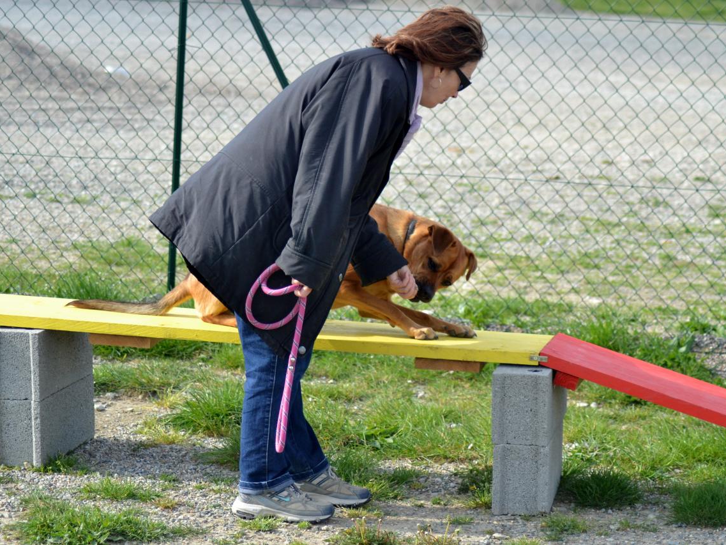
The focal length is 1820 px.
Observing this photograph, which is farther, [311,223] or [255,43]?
[255,43]

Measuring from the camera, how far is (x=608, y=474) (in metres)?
7.63

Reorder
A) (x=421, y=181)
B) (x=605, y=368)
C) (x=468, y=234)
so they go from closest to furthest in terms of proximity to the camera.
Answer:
(x=605, y=368) → (x=468, y=234) → (x=421, y=181)

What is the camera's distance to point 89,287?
442 inches

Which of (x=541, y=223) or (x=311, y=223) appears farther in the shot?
(x=541, y=223)

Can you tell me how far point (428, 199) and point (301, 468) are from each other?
456 inches

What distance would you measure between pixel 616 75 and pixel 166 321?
27.9 meters

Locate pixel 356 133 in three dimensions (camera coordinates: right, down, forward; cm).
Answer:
(-2, -44, 580)

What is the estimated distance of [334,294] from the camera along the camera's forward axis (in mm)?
6507

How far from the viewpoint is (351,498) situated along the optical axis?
7.29 meters

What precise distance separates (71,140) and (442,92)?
53.6 feet

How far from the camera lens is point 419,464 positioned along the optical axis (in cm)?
828

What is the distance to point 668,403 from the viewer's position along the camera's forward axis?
6.81m

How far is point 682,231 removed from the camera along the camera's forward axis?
16573 mm

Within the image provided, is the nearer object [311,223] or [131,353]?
[311,223]

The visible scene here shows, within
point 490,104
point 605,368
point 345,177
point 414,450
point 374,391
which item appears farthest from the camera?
point 490,104

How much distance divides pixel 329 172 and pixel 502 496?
6.35ft

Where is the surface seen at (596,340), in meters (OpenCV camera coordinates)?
(1.39, 0.40, 10.83)

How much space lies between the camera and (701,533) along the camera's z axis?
6860 mm

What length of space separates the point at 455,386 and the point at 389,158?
418cm

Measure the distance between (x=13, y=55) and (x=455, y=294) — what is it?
1552 centimetres

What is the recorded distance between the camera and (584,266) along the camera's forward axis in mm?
14671

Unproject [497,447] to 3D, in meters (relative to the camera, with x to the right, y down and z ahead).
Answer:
(0.53, 0.69, 7.18)
